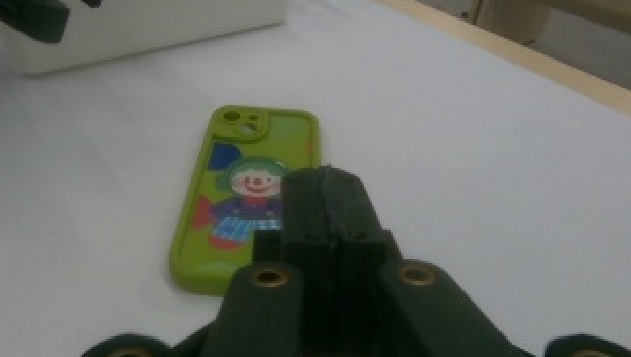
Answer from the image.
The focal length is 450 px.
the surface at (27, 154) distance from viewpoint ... 10.9 inches
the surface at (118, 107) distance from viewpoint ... 12.8 inches
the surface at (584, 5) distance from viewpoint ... 62.5 inches
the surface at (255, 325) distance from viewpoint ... 2.4 inches
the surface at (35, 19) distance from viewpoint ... 8.1 inches
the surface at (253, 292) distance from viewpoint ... 2.7 inches
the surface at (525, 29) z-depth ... 83.6 inches
